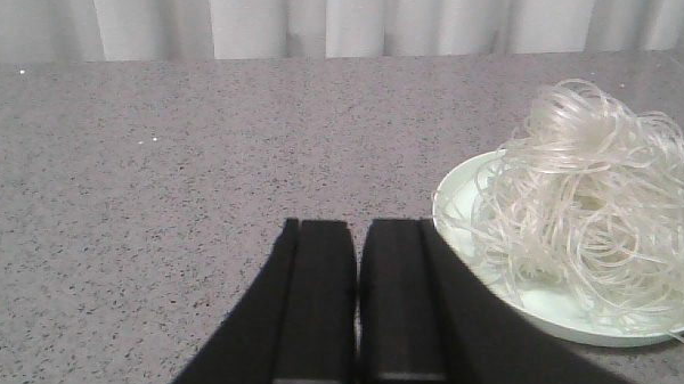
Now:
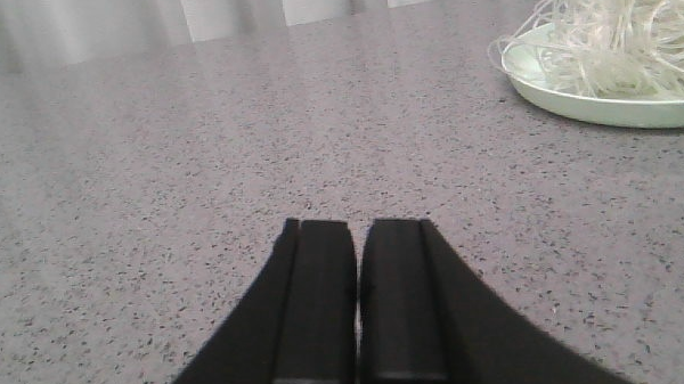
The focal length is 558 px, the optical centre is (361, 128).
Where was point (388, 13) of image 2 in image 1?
[325, 63]
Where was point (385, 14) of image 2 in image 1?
[323, 63]
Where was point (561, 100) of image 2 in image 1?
hidden
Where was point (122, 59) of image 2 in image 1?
[19, 69]
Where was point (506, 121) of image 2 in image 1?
hidden
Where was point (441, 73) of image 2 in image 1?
[370, 189]
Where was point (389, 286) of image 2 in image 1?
on the gripper
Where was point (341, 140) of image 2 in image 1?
hidden
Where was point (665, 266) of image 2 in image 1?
out of view
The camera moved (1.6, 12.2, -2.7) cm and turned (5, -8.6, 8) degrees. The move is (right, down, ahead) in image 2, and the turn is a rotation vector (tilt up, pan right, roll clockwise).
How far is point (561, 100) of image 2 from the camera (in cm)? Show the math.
Match in image 1: hidden, so can't triangulate
Depth ≈ 32.4 cm
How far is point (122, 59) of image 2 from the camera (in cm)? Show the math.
Match in image 1: (19, 69)
Lens distortion: small
With the camera's turn undone = (19, 69) rotated by (-5, 8.6, -8) degrees = (124, 159)
Parallax in y = 159 - 59 = 100 px
Pixels from centre = 159 - 128 = 31 px
Depth = (focal length × move down - pixels from centre × move ahead) / parallax = (558 × 12.2 - 31 × (-2.7)) / 100 = (6807.6 - (-83.7)) / 100 = 6891.3 / 100 = 68.9 cm
